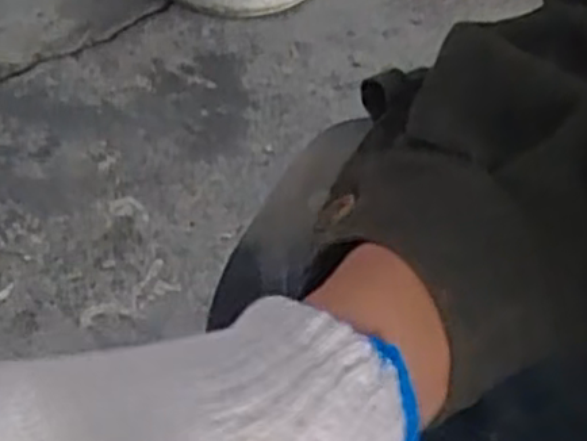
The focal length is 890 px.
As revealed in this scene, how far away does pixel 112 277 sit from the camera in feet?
3.001

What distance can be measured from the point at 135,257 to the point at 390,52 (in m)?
0.488

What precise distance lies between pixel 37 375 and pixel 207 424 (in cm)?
4.4

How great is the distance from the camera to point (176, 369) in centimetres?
20.2

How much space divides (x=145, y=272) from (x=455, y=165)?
0.675m

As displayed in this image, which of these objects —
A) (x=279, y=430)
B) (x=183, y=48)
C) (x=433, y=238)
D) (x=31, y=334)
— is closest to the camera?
(x=279, y=430)

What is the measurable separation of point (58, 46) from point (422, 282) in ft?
3.280

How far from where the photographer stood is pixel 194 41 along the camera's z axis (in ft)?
3.819

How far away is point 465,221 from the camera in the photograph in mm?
264

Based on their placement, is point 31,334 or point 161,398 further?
point 31,334

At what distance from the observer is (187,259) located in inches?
36.91

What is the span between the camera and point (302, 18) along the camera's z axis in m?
1.232

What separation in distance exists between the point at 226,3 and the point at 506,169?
0.966 m

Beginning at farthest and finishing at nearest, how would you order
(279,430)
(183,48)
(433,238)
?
(183,48)
(433,238)
(279,430)

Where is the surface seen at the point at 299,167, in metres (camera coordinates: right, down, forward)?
(0.002, -0.024, 0.393)

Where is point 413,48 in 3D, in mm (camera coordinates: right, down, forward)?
(164, -238, 1220)

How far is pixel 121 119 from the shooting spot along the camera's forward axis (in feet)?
3.496

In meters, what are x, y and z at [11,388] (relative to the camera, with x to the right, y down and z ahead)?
(-0.064, 0.038, 0.199)

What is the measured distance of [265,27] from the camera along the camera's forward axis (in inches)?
47.56

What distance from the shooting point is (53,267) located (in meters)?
0.914

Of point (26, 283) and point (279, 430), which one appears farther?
point (26, 283)

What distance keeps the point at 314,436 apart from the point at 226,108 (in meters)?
0.920
